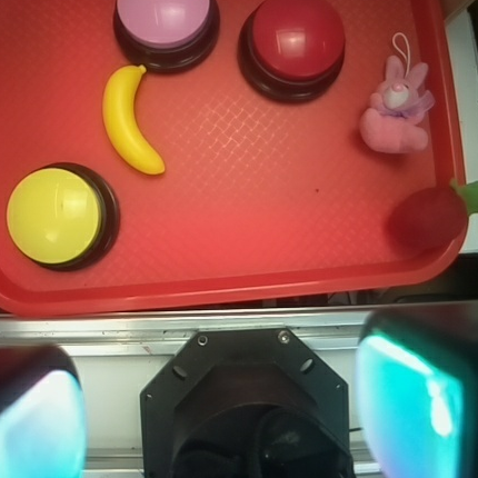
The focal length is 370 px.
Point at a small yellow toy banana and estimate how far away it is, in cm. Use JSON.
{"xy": [132, 119], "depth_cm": 28.6}
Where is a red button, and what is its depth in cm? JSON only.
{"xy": [294, 41], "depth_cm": 26.7}
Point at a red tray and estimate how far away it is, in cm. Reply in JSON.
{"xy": [247, 245], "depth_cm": 30.1}
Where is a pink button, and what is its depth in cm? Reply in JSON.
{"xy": [166, 12], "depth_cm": 26.6}
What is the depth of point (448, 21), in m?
0.30
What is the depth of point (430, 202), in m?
0.28
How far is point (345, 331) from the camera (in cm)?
29.1
